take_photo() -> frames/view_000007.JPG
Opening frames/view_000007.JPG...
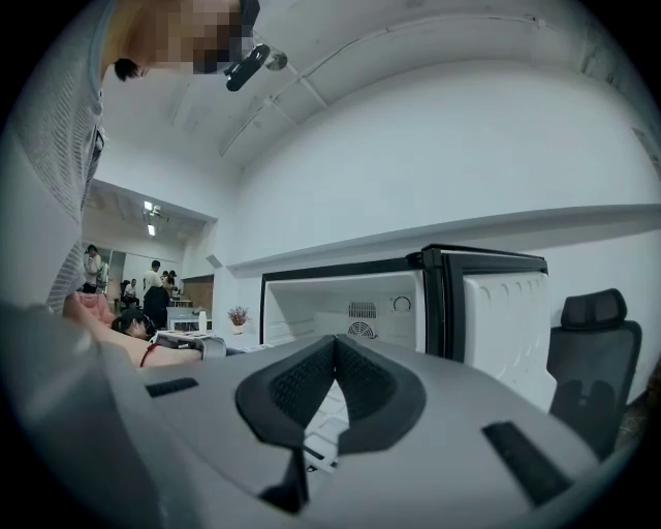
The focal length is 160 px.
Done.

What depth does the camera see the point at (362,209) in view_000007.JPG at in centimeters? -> 89.6 cm
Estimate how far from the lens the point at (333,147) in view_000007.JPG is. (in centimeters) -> 113.8 cm
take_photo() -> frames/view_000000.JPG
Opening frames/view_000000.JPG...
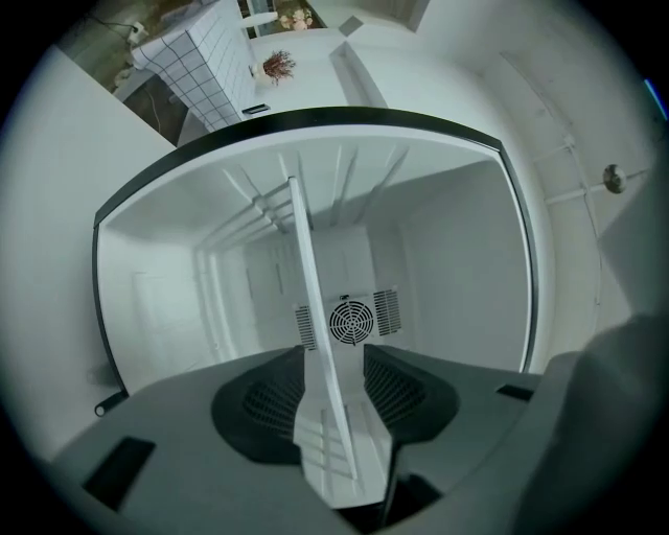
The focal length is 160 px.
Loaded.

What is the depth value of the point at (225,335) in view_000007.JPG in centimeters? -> 161.3 cm
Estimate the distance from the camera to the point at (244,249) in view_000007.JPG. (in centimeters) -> 163.5 cm
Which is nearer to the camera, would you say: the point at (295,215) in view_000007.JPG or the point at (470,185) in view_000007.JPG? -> the point at (470,185) in view_000007.JPG
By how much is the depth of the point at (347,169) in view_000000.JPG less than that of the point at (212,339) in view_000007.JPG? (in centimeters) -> 5.4 cm
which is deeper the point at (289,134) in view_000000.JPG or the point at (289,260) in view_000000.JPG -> the point at (289,260) in view_000000.JPG
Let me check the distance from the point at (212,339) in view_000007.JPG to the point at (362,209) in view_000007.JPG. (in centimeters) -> 90.2 cm
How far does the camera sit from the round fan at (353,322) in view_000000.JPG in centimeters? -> 28.3 cm
